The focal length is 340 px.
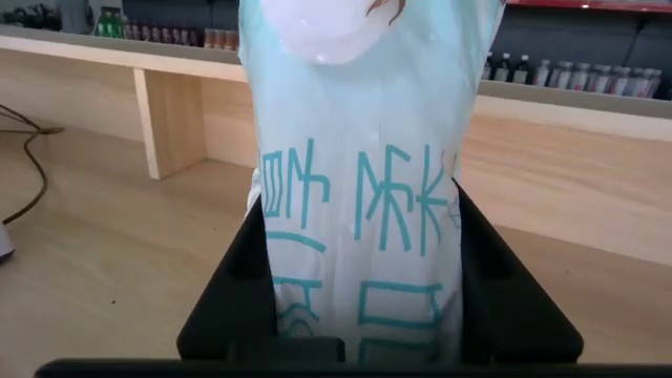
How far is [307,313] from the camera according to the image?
0.263 ft

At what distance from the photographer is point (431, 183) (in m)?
0.079

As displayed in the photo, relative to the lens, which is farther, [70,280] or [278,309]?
[70,280]

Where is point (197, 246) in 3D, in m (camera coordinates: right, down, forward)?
(-0.147, 0.059, 0.365)

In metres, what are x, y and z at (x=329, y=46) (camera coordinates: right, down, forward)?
(-0.002, -0.031, 0.075)

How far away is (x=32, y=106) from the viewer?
0.697 m

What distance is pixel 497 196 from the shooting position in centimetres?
41.0

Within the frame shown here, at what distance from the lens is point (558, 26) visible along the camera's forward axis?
57.90 inches

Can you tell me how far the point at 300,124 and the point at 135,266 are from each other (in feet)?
1.069

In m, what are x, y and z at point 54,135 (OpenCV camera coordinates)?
(-0.507, -0.098, 0.612)

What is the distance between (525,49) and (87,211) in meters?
1.759

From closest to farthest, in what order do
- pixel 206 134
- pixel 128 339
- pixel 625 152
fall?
pixel 128 339 < pixel 625 152 < pixel 206 134

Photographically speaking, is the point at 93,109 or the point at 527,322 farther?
the point at 93,109

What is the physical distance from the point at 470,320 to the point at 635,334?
1.100ft

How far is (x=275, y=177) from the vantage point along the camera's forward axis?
83 millimetres

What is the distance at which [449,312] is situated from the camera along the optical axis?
0.082 metres

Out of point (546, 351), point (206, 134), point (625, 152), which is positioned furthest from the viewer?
point (206, 134)

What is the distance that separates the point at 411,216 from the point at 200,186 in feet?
1.482

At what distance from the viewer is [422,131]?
7.7 centimetres

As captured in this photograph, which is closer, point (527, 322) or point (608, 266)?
point (527, 322)

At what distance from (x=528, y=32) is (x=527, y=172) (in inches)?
57.96

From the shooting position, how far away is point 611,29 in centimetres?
140.1

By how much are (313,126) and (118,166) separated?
55.3 cm
